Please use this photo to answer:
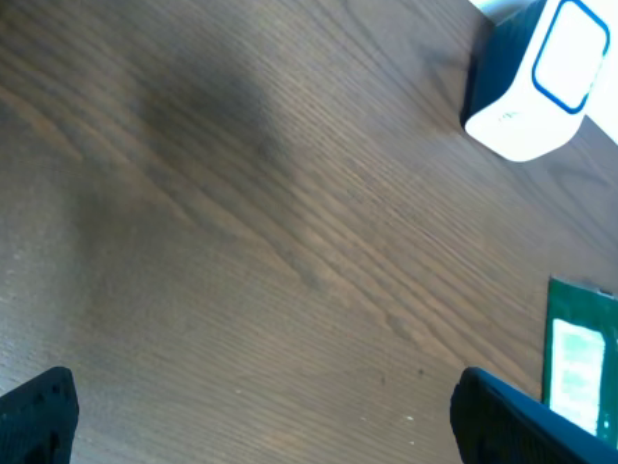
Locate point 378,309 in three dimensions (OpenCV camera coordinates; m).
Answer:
(0.052, 0.059, 0.352)

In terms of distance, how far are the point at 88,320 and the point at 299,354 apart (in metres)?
0.139

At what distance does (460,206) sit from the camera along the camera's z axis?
42.2cm

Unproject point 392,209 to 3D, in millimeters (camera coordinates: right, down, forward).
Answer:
(66, -19, 377)

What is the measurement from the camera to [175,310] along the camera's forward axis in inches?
10.50

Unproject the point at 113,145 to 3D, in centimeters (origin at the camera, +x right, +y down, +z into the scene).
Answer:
(-11.8, -5.3, 26.1)

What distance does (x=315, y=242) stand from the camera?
13.02 inches

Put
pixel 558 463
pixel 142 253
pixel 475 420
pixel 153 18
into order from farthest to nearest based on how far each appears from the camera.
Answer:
pixel 153 18
pixel 142 253
pixel 475 420
pixel 558 463

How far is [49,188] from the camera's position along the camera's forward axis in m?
0.238

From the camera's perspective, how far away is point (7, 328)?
217 mm

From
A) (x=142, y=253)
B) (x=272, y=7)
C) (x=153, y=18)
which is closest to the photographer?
(x=142, y=253)

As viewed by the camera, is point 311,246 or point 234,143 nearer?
point 234,143

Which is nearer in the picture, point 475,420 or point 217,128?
point 475,420

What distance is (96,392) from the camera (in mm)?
236

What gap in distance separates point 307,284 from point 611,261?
41.0 centimetres

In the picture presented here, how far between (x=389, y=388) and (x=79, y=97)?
292 mm

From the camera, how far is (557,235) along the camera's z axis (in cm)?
49.8

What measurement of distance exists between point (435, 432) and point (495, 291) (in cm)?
14.1

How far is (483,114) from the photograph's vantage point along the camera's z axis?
0.420 meters

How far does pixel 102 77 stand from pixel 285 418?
0.246 meters

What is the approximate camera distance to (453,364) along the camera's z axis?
1.266 ft

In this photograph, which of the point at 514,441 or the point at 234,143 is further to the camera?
the point at 234,143

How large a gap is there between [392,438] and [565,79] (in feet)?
1.091
